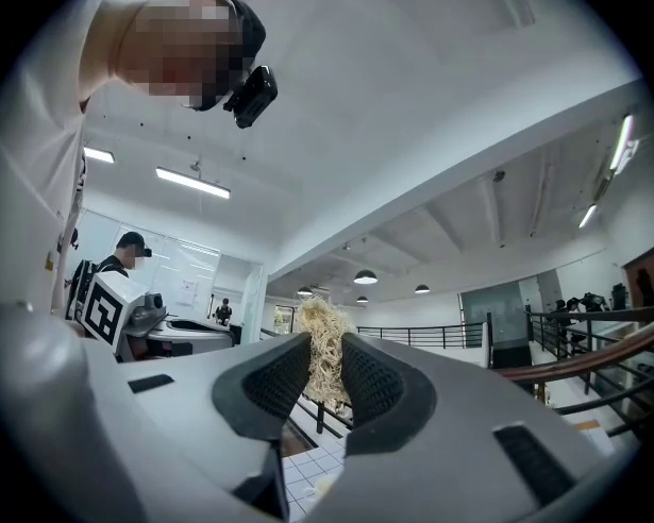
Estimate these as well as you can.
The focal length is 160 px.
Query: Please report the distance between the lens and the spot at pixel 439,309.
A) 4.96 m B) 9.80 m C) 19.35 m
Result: A
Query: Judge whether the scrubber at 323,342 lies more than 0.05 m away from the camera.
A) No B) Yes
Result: B
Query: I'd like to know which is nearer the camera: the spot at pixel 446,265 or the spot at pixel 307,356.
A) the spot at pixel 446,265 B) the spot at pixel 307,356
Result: B
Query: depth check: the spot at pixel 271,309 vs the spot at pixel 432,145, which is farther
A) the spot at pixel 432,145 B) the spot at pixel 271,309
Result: B
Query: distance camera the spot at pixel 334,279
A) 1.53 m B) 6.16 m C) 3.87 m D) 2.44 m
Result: B
